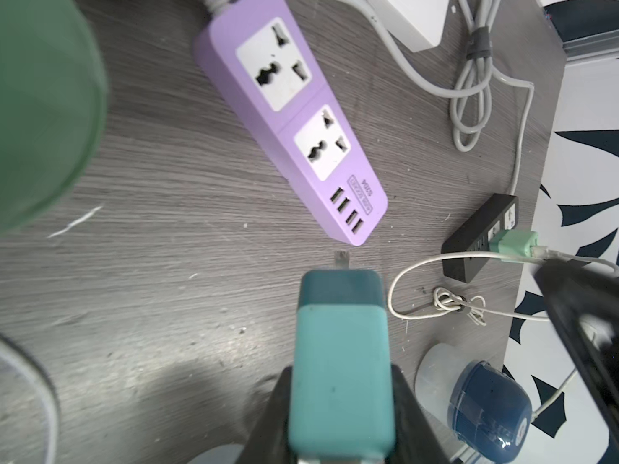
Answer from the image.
### Could you tell me how far apart the spot at (46, 429) and the spot at (262, 305) really are, in inches?
4.7 inches

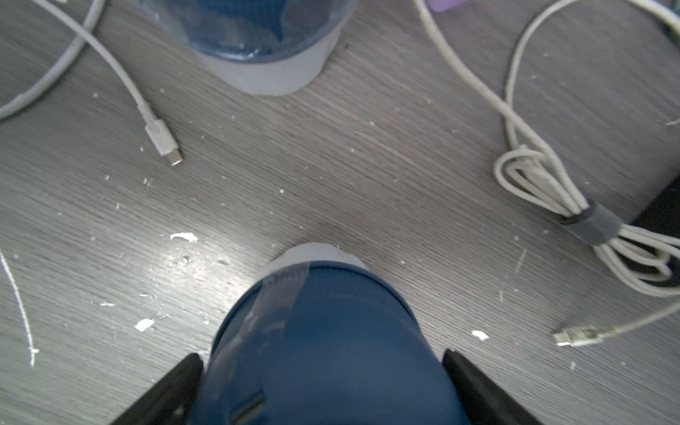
### Could you tell me how far apart the spot at (587, 95) and the spot at (28, 52) really are, in inches?
13.1 inches

